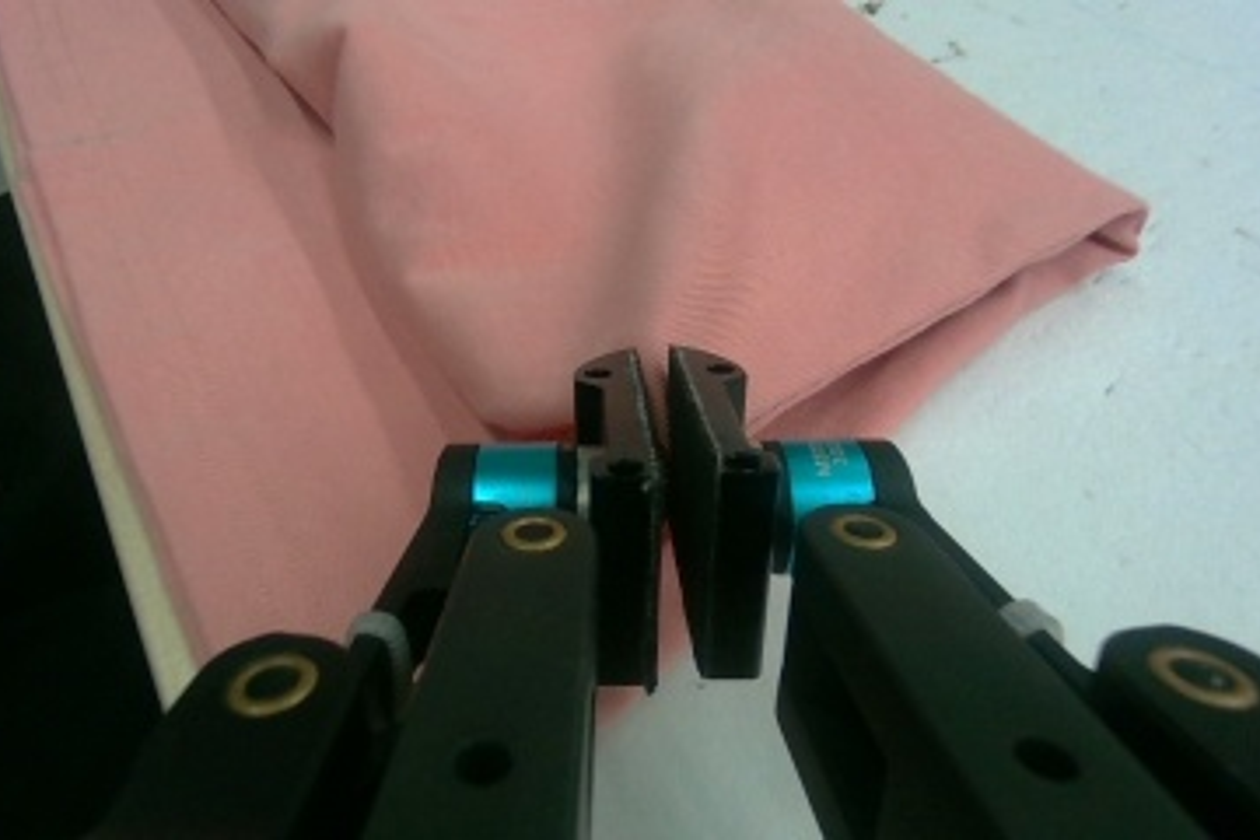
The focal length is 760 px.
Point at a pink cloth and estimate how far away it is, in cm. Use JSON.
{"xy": [379, 201], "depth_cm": 16.6}
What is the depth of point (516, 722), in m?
0.051
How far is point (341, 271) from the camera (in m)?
0.170
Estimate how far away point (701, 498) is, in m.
0.086
